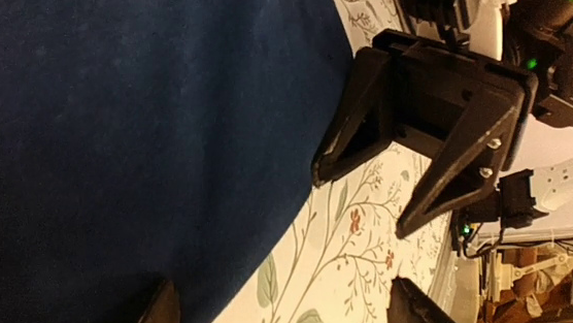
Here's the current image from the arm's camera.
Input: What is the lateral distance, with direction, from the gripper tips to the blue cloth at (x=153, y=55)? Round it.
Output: 0.04 m to the left.
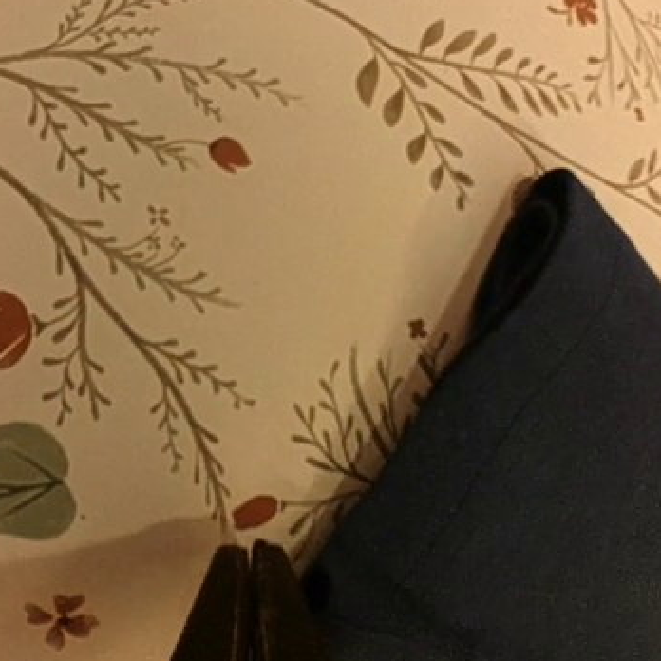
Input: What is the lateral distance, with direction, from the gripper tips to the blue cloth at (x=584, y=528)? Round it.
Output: 0.07 m to the right.
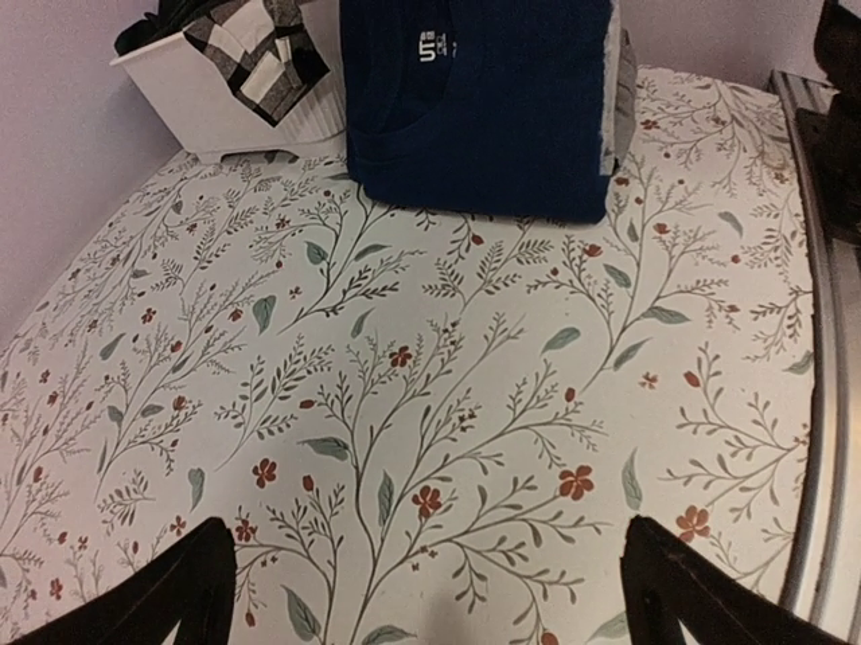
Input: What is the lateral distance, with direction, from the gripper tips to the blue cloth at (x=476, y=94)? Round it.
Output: 0.03 m to the right.
